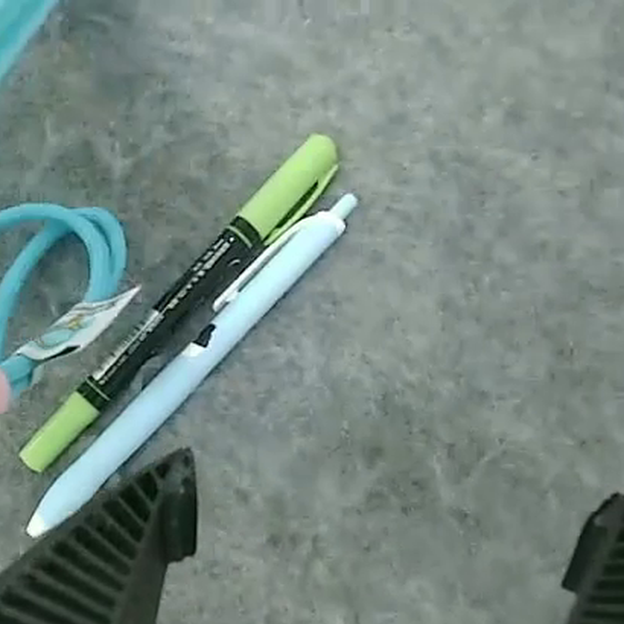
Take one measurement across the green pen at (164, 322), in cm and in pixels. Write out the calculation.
Real span ≈ 14.4 cm
Endpoints: (26, 465), (336, 146)
Apparent span = sqrt((336 - 26)^2 + (465 - 146)^2) = 445 px
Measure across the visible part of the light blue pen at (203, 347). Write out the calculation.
Real span ≈ 14.8 cm
Endpoints: (28, 533), (348, 195)
Apparent span = sqrt((348 - 28)^2 + (533 - 195)^2) = 465 px
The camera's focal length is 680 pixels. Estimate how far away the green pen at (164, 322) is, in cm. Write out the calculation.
Depth = focal length * real span / apparent span = 680 * 14.4 / 445 = 22.0 cm
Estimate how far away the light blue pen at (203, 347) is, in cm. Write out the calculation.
Depth = focal length * real span / apparent span = 680 * 14.8 / 465 = 21.6 cm
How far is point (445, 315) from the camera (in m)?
0.23
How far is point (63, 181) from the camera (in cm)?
23.2
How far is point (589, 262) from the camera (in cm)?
23.3
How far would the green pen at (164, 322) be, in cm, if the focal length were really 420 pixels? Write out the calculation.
Depth = focal length * real span / apparent span = 420 * 14.4 / 445 = 13.6 cm
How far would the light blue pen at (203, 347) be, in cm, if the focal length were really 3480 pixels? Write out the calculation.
Depth = focal length * real span / apparent span = 3480 * 14.8 / 465 = 110.8 cm
